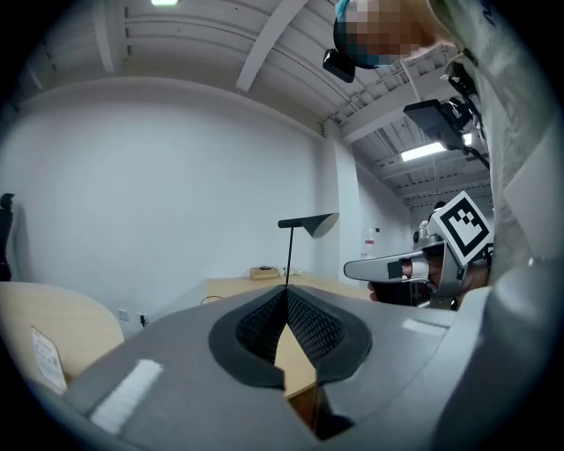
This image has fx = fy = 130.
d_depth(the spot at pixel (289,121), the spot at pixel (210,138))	43.7 centimetres
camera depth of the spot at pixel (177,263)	85.7 centimetres
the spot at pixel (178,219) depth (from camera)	88.6 centimetres
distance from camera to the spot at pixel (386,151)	231.3 centimetres
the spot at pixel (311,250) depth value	153.9 centimetres
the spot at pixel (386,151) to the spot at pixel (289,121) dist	241.8 centimetres
